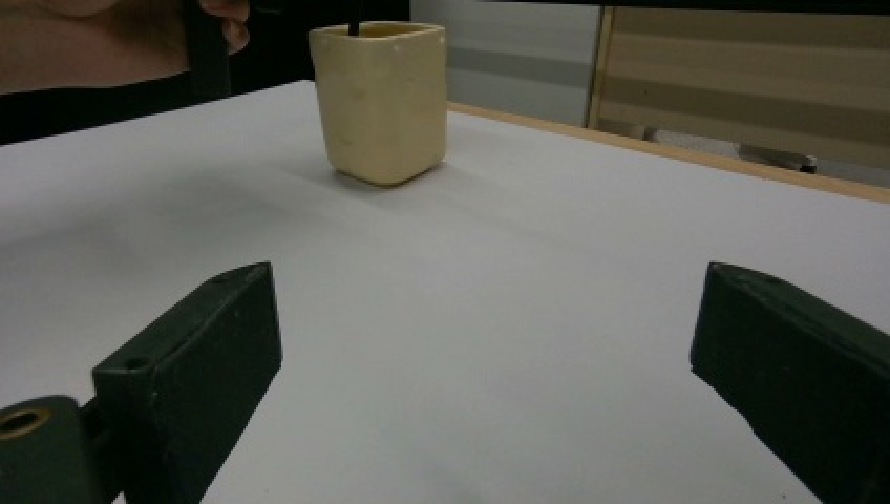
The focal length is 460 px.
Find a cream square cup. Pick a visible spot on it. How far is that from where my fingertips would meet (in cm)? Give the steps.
Where the fingertips would meet: pixel (480, 278), depth: about 11.2 cm
Cream square cup: pixel (380, 99), depth: about 31.6 cm
Forward = object depth - fingertip depth = 31.6 - 11.2 = 20.4 cm
Right of the fingertips: about -5.3 cm
Down from the fingertips: about -11.2 cm
Total distance = sqrt(forward^2 + right^2 + down^2) = sqrt(20.4^2 + (-5.3)^2 + (-11.2)^2) = 23.9 cm
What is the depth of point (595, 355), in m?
0.206
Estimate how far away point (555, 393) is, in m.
0.189
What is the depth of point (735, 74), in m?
1.213
